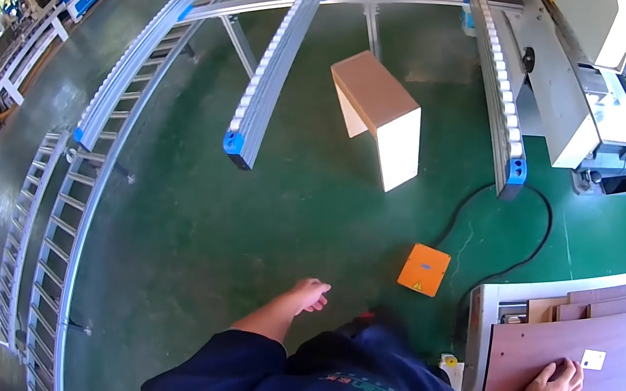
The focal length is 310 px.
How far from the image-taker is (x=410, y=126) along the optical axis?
121.8cm

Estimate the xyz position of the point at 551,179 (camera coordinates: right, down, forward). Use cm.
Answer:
(132.0, -4.2, 136.1)

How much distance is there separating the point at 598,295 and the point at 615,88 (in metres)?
0.599

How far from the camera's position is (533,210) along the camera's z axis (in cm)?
136.7

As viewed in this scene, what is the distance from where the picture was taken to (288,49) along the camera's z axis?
93.1 centimetres

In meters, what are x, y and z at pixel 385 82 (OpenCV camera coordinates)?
(0.301, -0.484, 1.234)

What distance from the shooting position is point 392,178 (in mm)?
1476

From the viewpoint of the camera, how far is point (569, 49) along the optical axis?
2.004ft

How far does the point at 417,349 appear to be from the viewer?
124.7cm

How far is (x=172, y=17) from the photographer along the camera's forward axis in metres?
1.400

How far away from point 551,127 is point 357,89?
2.562ft

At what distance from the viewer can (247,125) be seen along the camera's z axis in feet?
2.588

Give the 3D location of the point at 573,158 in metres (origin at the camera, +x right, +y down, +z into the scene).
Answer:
(0.827, -0.088, 0.732)

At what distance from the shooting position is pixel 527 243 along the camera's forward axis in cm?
131.0

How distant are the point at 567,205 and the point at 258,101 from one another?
5.468 feet

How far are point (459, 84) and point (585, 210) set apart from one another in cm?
113.2
